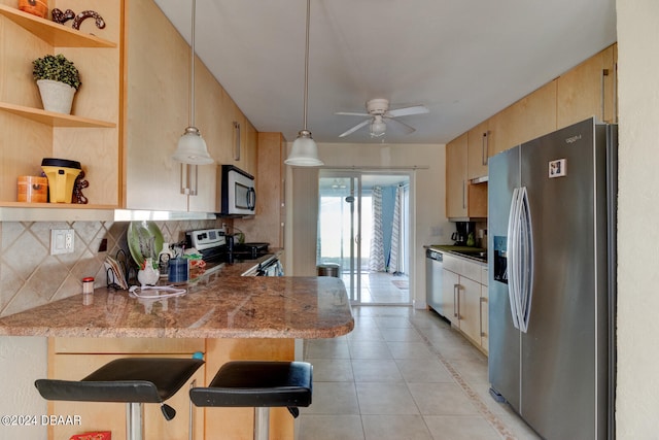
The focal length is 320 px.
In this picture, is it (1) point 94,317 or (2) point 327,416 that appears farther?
(2) point 327,416

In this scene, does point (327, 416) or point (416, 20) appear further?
point (327, 416)

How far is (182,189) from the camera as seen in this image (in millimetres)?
1918

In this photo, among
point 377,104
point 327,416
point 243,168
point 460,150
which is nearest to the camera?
point 327,416

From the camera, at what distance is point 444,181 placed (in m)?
4.55

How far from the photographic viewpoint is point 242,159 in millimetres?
3270

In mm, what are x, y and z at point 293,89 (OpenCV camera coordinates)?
(-294, -1084, 2656)

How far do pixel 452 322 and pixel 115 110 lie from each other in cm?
359

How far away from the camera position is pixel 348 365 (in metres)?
2.75

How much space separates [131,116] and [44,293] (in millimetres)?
776

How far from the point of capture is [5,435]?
1127 mm

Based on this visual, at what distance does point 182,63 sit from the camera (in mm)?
1859

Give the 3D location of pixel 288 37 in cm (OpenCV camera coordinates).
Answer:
(-24, -108, 190)

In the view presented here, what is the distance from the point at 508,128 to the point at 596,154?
1.67m

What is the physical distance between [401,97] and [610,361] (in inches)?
89.3

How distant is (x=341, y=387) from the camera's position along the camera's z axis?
94.0 inches

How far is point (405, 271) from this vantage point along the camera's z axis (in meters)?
7.16

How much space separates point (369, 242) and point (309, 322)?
259 inches

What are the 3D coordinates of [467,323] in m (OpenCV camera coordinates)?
(1.39, 1.04, 3.23)

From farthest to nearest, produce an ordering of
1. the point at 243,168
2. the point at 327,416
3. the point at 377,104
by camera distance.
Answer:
1. the point at 243,168
2. the point at 377,104
3. the point at 327,416

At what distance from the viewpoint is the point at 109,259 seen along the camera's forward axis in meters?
1.54

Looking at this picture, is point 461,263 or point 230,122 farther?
point 461,263

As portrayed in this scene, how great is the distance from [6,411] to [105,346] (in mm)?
327
